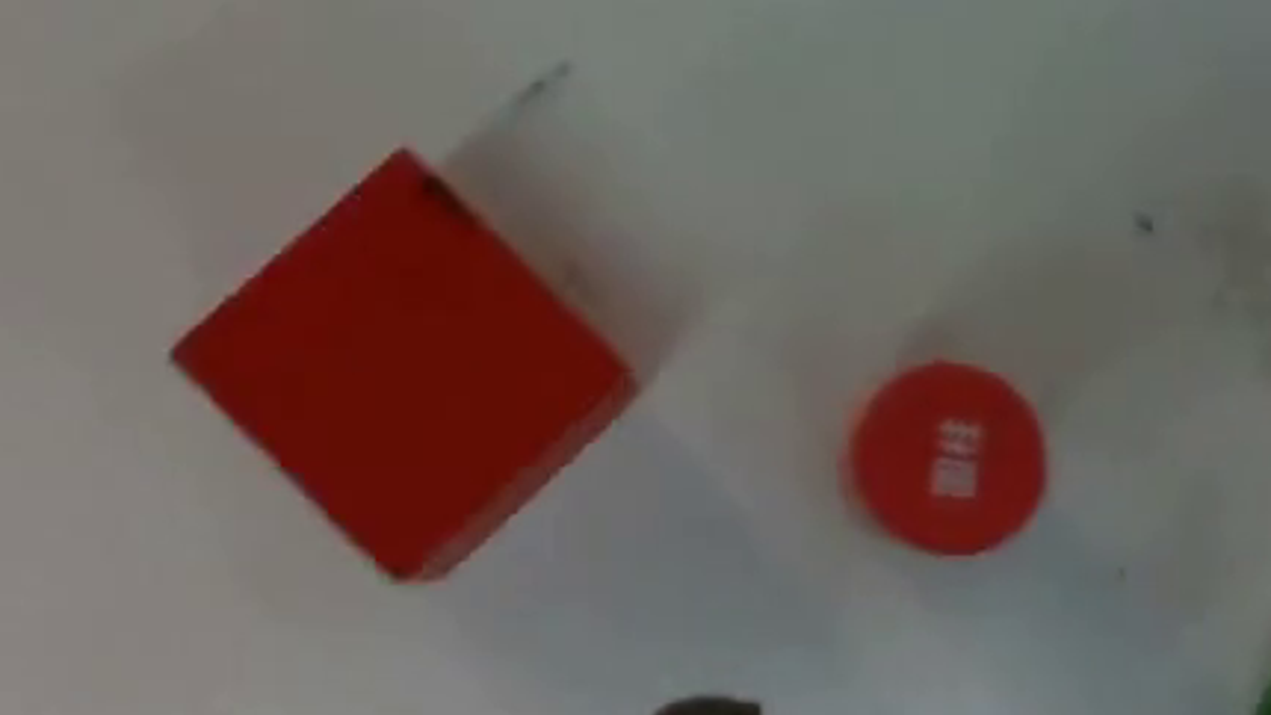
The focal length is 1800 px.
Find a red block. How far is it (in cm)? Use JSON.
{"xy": [397, 358], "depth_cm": 26.3}
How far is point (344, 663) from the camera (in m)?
0.31
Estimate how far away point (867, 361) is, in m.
0.32
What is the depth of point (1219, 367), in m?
0.33
